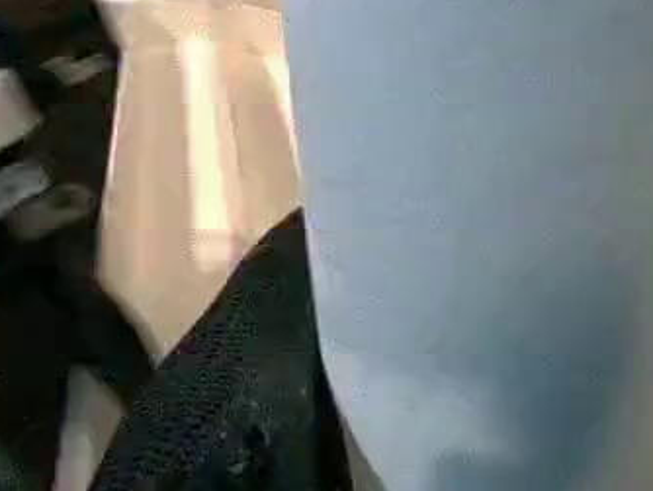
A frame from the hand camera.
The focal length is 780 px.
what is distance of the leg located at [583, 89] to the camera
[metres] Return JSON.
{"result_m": 0.047}
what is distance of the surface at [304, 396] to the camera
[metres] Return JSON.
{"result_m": 0.075}
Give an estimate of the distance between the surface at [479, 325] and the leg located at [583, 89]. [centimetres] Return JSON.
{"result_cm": 2.2}
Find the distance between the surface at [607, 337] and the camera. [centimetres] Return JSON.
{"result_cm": 5.9}
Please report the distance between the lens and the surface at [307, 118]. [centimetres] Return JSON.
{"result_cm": 6.3}
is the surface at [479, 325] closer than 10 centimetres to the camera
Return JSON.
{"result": true}
